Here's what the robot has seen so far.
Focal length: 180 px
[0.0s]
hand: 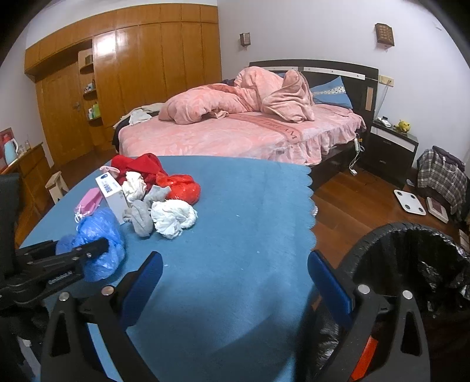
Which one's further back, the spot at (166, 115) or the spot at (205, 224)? the spot at (166, 115)
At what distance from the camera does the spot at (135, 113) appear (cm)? about 131.4 centimetres
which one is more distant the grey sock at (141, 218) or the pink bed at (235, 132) the pink bed
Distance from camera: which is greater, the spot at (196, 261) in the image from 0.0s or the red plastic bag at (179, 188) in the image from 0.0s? the red plastic bag at (179, 188) in the image from 0.0s
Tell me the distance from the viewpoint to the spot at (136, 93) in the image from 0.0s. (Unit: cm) about 224.7 centimetres
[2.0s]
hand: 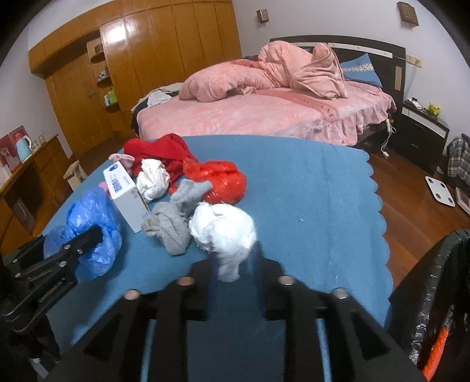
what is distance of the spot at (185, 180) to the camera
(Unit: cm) about 17.8 centimetres
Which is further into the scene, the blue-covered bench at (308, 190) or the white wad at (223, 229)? the blue-covered bench
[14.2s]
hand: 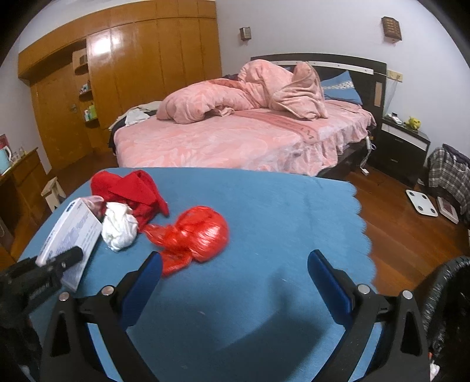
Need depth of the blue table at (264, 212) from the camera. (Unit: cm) about 22.5 centimetres
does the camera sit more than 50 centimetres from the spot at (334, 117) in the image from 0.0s yes
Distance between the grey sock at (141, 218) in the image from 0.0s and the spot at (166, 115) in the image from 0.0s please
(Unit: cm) about 110.0 centimetres
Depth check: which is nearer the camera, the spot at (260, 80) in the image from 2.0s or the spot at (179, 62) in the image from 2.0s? the spot at (260, 80) in the image from 2.0s
